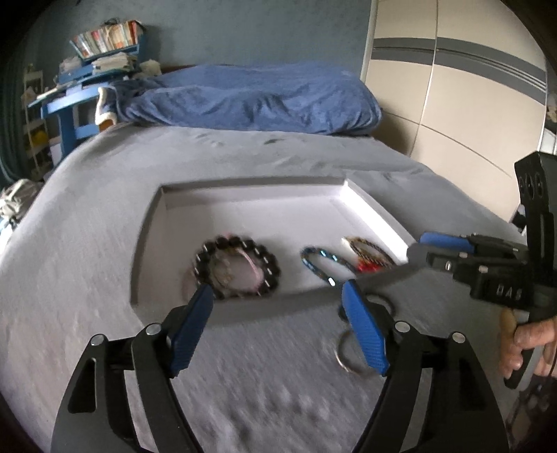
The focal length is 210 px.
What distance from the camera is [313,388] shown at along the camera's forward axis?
12.1 centimetres

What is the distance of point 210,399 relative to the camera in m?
0.10

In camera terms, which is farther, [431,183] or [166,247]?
[431,183]

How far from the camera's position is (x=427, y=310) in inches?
7.14

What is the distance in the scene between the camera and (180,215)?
260 millimetres

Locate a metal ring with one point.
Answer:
(350,354)

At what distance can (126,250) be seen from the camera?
0.20 meters

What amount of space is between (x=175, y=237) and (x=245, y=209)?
0.338 feet

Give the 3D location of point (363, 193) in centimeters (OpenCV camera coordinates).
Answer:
(13.0, -5.6, 31.1)

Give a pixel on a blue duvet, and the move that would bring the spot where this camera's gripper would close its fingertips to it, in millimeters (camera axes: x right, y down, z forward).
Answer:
[251,99], offset (-122, -608, 684)

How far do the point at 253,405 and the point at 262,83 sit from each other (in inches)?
45.72

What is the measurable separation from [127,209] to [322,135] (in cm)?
85.9

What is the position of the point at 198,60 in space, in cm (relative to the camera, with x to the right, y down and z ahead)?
(-60.7, -127.4, 115.4)

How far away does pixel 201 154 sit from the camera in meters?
0.47

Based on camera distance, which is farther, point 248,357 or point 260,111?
point 260,111

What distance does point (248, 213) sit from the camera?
0.928ft

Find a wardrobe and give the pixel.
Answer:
(453, 87)

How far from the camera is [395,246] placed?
0.25 m

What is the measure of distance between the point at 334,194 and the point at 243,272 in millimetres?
217

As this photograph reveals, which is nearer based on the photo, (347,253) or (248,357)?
(248,357)
